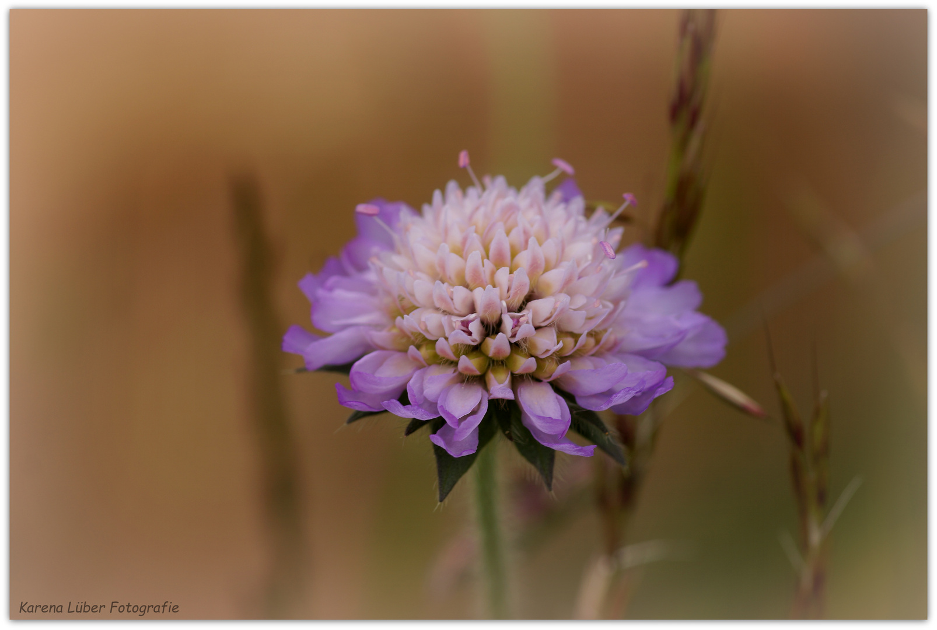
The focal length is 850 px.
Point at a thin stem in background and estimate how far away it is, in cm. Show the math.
Location: (675, 244)
Endpoints: (619, 614), (708, 9)
Size in pixels = √((708 − 619)² + (614 − 9)²) = 612 px
True size ≈ 5.0 cm
Depth = focal length × true size / size in pixels = 850 × 5.0 / 612 = 6.9 cm
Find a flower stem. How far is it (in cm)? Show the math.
Location: (490, 532)
Endpoints: (485, 448), (497, 617)
Size in pixels = √((497 − 485)² + (617 − 448)²) = 169 px
True size ≈ 1.4 cm
Depth = focal length × true size / size in pixels = 850 × 1.4 / 169 = 7.0 cm
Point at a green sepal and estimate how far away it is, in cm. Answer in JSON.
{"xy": [464, 462], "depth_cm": 5.8}
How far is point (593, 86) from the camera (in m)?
0.102
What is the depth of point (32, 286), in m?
0.084
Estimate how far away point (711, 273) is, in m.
0.104
